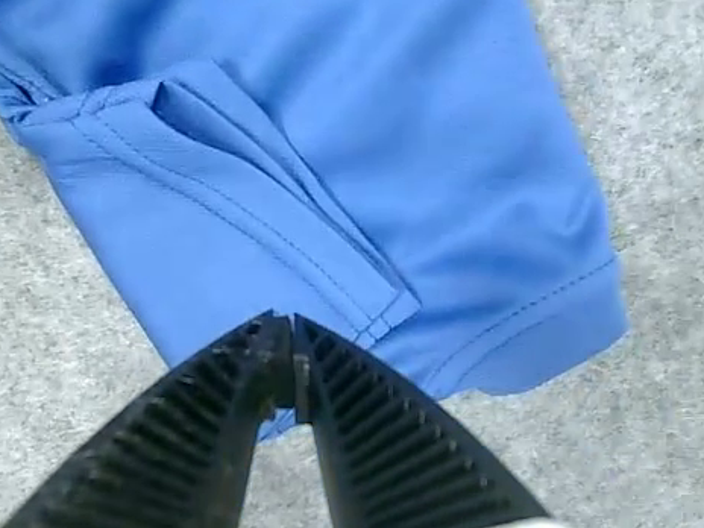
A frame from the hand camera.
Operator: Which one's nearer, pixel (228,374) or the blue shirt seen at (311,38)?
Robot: pixel (228,374)
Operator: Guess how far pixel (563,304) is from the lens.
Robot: 9.1 inches
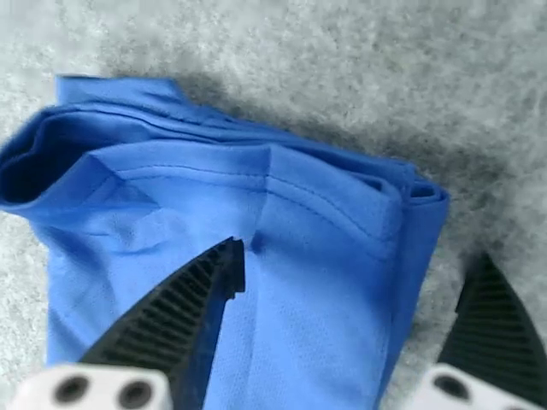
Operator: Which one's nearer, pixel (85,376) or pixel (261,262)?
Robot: pixel (85,376)
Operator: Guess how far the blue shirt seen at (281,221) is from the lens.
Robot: 4.8 inches
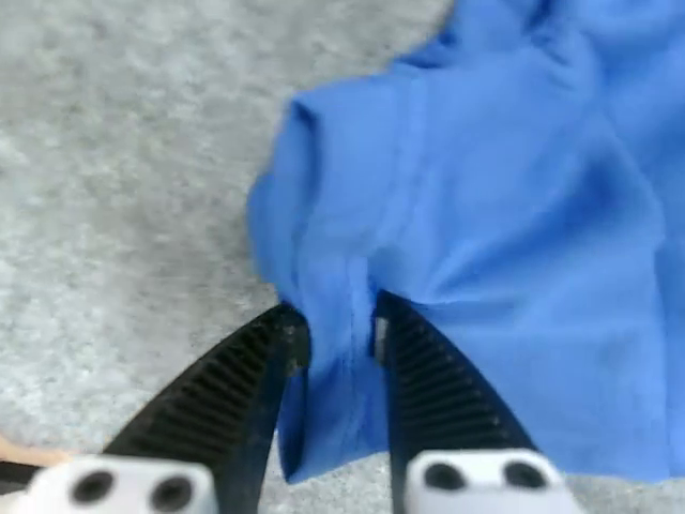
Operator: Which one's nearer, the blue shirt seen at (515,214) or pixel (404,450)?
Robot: pixel (404,450)
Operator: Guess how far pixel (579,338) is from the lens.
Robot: 4.6 inches
